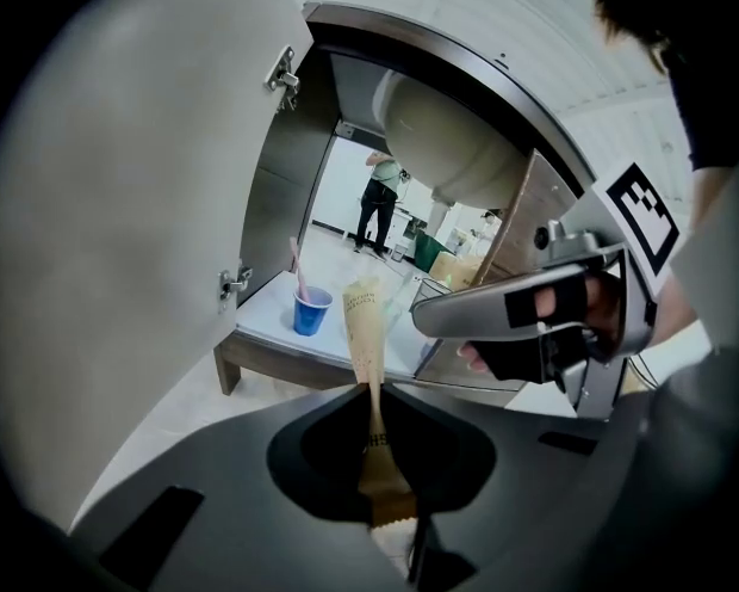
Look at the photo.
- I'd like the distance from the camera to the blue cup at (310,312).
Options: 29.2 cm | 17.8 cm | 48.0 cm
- 29.2 cm
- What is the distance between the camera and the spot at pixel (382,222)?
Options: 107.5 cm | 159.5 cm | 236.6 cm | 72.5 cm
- 236.6 cm
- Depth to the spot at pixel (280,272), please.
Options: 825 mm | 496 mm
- 496 mm
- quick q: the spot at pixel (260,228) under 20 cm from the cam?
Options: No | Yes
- No
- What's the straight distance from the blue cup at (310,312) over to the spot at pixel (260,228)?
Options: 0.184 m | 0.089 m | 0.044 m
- 0.184 m
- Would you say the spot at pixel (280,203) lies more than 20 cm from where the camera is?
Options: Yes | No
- Yes
